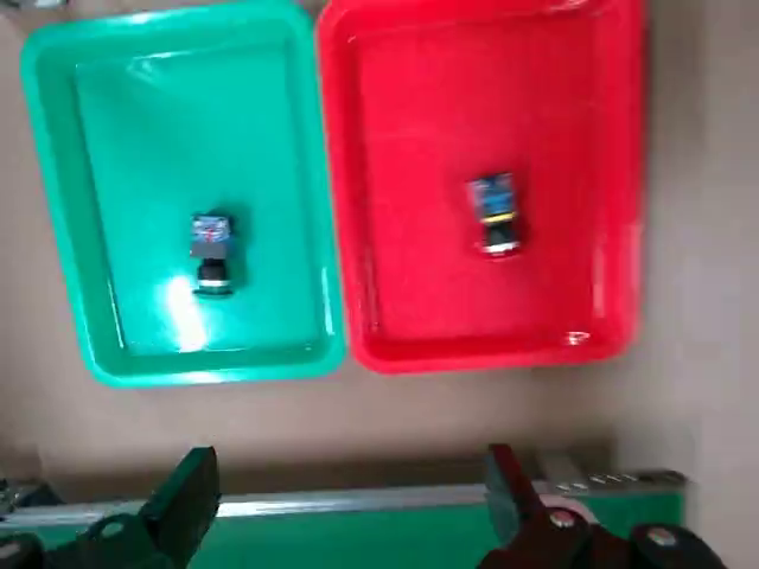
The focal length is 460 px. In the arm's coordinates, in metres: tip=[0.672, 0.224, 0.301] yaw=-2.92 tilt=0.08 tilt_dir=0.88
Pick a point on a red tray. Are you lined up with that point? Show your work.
Red tray: pixel (448, 94)
Where the gripper would land: (393, 292)
Error right in the image ≈ 0.051 m
Error up in the image ≈ 0.180 m
Image right, in the arm's axes = (cos(yaw), sin(yaw)) = (cos(-2.92), sin(-2.92)) = (-0.976, -0.220)
Image up, in the arm's axes = (-sin(yaw), cos(yaw)) = (0.220, -0.976)
Move = error right × image right + error up × image up = 0.051 × (-0.976, -0.220) + 0.180 × (0.220, -0.976) = (-0.010, -0.187) m
Goal = tip + move = (0.672, 0.224) + (-0.010, -0.187) = (0.662, 0.037) m
Distance to move = √((-0.010)² + (-0.187)²) = 0.187 m
Lined up (within 0.02 m)? 0.187 ≥ 0.02, so no
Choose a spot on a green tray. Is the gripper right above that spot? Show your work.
Green tray: pixel (172, 115)
Where the gripper would land: (393, 292)
Error right in the image ≈ -0.204 m
Error up in the image ≈ 0.168 m
Image right, in the arm's axes = (cos(yaw), sin(yaw)) = (cos(-2.92), sin(-2.92)) = (-0.976, -0.220)
Image up, in the arm's axes = (-sin(yaw), cos(yaw)) = (0.220, -0.976)
Move = error right × image right + error up × image up = -0.204 × (-0.976, -0.220) + 0.168 × (0.220, -0.976) = (0.236, -0.119) m
Goal = tip + move = (0.672, 0.224) + (0.236, -0.119) = (0.908, 0.105) m
Distance to move = √(0.236² + (-0.119)²) = 0.264 m
Lined up (within 0.02 m)? 0.264 ≥ 0.02, so no
